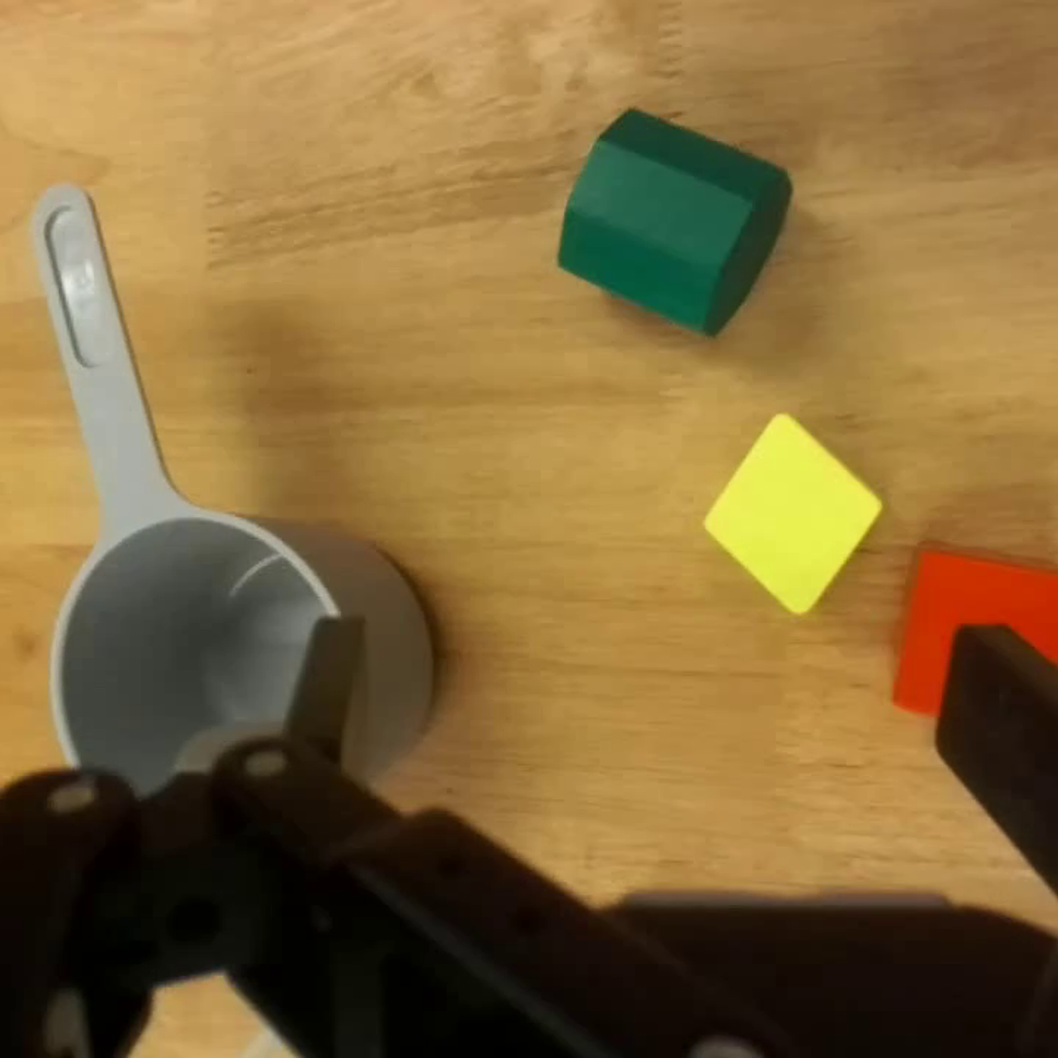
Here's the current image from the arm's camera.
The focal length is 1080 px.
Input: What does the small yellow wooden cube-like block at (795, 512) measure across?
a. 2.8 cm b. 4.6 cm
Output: a
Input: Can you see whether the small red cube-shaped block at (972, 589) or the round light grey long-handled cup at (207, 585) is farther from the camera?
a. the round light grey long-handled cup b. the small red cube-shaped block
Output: a
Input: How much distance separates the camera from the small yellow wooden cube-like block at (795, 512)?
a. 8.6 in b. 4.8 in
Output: a
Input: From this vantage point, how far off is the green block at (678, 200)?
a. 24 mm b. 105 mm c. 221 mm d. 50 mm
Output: c
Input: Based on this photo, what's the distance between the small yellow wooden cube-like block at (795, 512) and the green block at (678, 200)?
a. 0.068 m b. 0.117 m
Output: a
